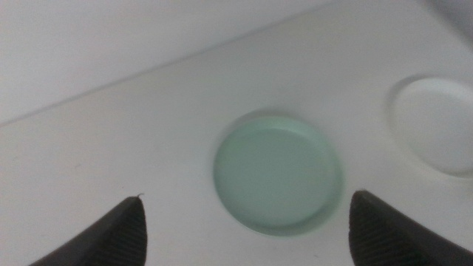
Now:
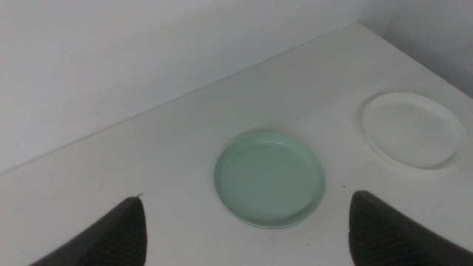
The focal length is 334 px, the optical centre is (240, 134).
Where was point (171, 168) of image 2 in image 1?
[163, 150]
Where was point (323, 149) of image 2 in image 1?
[342, 142]
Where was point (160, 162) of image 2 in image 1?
[151, 142]
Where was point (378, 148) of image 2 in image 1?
[407, 146]
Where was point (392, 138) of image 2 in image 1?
[425, 135]
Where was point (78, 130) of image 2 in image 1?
[54, 96]
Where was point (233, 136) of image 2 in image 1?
[239, 117]
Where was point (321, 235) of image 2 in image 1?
[332, 247]
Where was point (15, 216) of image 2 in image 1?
out of view
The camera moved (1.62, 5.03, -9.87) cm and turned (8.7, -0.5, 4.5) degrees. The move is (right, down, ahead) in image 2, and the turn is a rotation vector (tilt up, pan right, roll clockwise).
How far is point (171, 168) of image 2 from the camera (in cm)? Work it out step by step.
In image 1: (163, 150)
Lens distortion: small
With the camera's turn undone = (163, 150) rotated by (-8.7, 0.5, -4.5) degrees = (168, 208)
Shift in y = 208 - 168 = 40 px
Pixels from centre = 208 - 134 = 74 px
Depth = (focal length * move down - pixels from centre * move ahead) / shift = (334 * 5.03 - 74 * (-9.87)) / 40 = (1680.02 - (-730.38)) / 40 = 2410.4 / 40 = 60.3 cm
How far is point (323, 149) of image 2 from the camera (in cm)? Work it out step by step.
In image 1: (342, 142)
Lens distortion: small
With the camera's turn undone = (342, 142) rotated by (-8.7, 0.5, -4.5) degrees = (349, 185)
Shift in y = 185 - 149 = 36 px
Pixels from centre = 185 - 134 = 51 px
Depth = (focal length * move down - pixels from centre * move ahead) / shift = (334 * 5.03 - 51 * (-9.87)) / 36 = (1680.02 - (-503.37)) / 36 = 2183.39 / 36 = 60.6 cm
